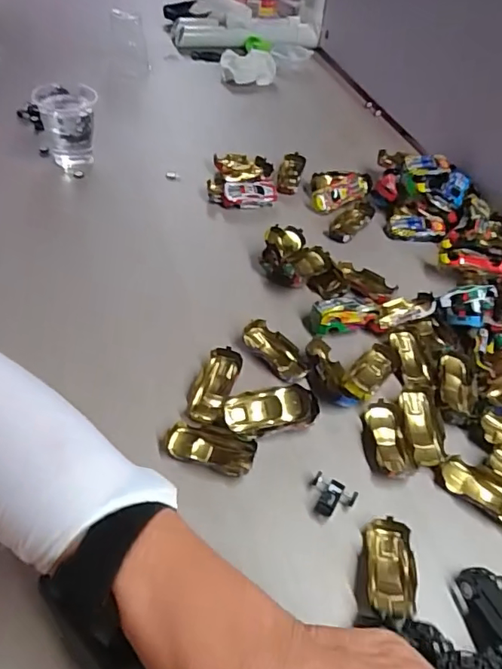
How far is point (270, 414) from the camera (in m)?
0.383
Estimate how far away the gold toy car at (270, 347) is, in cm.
45.1
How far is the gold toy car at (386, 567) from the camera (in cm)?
33.4
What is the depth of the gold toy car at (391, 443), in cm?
39.7
